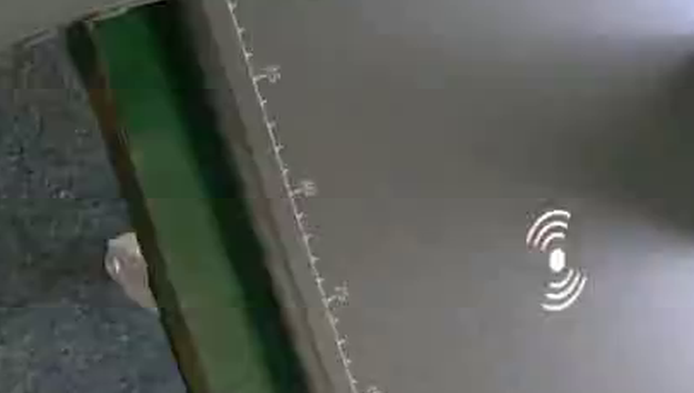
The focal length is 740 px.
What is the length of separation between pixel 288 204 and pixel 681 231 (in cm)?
27.4

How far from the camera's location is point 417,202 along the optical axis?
0.34 m

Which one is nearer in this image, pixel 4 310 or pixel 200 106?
pixel 200 106

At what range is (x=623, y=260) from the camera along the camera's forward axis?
0.42 meters

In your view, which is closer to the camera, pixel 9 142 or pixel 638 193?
pixel 638 193

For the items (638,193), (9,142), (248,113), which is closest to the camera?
(248,113)

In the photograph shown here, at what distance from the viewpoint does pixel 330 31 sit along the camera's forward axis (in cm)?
31.9

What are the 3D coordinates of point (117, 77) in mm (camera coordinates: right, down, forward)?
(-92, -49, 309)

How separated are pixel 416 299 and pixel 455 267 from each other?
2.7 centimetres

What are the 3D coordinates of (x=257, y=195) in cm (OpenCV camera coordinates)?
(-3.6, -0.1, 31.1)

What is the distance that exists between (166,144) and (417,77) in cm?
11.6

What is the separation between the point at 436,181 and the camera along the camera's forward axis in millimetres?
350

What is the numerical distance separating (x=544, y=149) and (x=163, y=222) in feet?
0.64

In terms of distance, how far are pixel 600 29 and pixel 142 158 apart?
0.26m

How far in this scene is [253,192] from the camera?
31.1 cm

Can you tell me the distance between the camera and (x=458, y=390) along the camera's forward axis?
0.36m

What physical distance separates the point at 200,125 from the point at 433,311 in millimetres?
137

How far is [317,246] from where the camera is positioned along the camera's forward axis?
0.32m

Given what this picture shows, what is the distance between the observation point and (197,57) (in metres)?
0.30

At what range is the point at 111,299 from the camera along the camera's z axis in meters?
1.03

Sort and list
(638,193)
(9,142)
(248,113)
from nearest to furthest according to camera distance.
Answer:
(248,113) → (638,193) → (9,142)

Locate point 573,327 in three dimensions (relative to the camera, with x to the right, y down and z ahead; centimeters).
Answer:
(12.6, 7.3, 40.0)

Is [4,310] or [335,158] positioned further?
[4,310]
